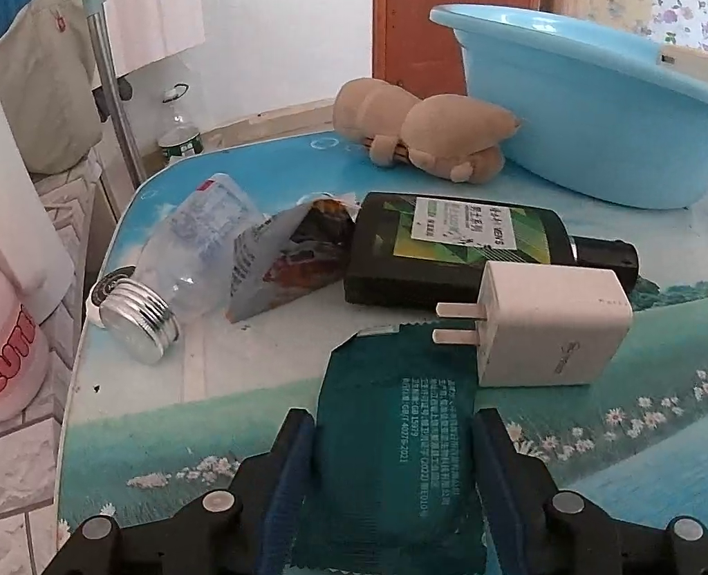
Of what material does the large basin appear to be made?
The basin appears to be made of plastic.

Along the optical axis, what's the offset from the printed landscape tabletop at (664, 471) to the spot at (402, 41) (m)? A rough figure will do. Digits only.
1.32

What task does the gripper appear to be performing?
The gripper appears to be grasping, or preparing to grasp, the dark green packet on the table.

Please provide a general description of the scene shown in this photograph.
Several household items, including a clear bottle, a dark bottle lying on its side, a white plug adapter and a soft brown toy, rest on a table printed with a landscape of flowers. A large light-blue basin stands at the back right, and a pair of dark gripper fingers extends from the bottom edge around a green packet.

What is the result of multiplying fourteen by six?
Fourteen multiplied by six equals eighty-four.

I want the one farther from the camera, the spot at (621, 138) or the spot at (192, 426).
spot at (621, 138)

